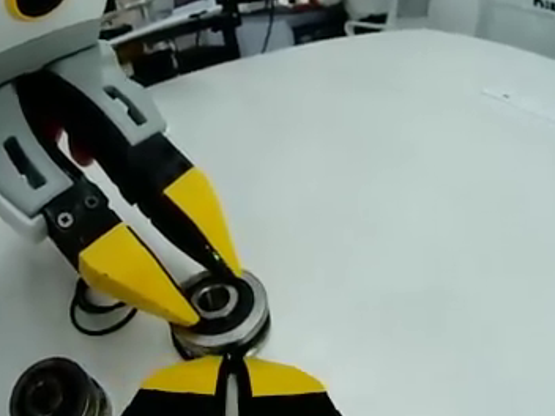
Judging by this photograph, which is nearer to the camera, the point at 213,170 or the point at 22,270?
the point at 22,270

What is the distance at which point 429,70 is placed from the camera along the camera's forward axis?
46.0 cm

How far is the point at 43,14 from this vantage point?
73 mm

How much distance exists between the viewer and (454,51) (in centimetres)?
59.6

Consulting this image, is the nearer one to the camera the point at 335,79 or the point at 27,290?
the point at 27,290

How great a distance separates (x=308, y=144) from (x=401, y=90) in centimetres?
18.8

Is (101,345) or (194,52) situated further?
(194,52)

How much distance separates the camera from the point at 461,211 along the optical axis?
0.611ft

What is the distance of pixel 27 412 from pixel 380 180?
23.6cm

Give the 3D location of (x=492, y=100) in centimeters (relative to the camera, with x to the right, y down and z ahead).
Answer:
(27.8, -13.0, 34.2)

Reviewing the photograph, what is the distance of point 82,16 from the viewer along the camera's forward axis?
88 millimetres

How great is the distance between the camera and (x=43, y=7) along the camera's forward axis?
0.233 ft

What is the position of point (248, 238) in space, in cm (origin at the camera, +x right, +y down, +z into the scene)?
(-1.6, 1.8, 18.8)

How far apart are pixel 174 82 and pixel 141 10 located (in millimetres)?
3519

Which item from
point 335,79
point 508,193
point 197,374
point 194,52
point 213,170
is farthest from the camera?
point 194,52

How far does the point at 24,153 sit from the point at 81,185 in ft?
0.09

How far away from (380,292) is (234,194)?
121 mm

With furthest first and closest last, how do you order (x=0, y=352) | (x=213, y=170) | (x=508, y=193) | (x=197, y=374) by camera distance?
1. (x=213, y=170)
2. (x=508, y=193)
3. (x=0, y=352)
4. (x=197, y=374)

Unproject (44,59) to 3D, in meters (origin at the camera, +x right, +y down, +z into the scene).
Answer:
(-0.086, -0.057, 0.094)

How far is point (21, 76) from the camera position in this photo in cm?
9.4

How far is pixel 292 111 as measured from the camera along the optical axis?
1.145 feet

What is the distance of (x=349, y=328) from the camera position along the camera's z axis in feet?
0.44

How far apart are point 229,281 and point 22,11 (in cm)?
12.6
